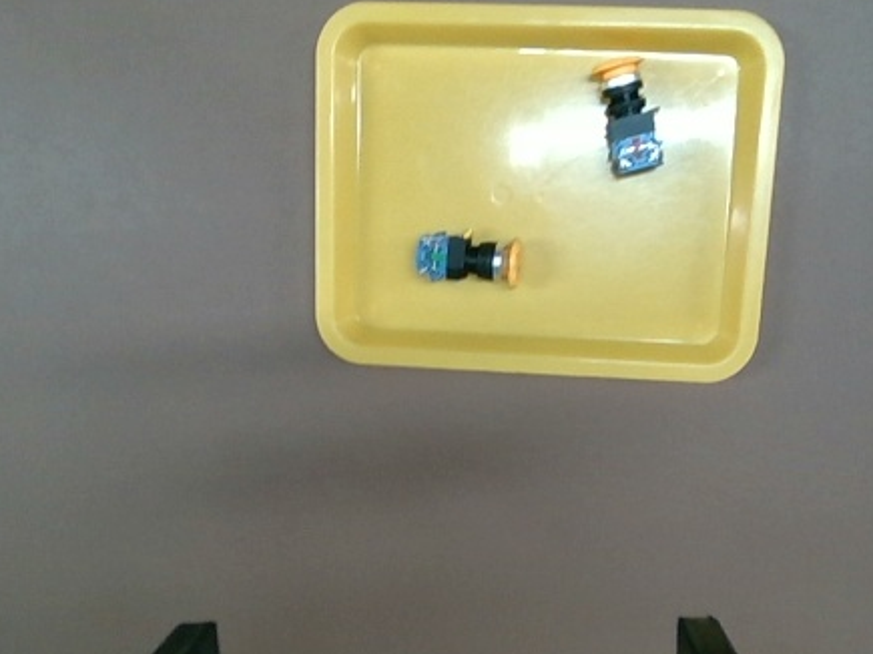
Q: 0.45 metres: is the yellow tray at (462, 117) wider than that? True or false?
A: False.
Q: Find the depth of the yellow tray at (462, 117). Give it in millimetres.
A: Measured from the camera, the yellow tray at (462, 117) is 585 millimetres away.
